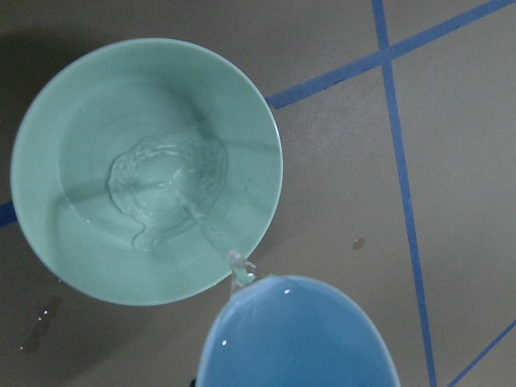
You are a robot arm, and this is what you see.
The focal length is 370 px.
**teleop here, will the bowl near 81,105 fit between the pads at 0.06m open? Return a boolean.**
False

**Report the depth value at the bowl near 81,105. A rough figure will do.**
0.18m

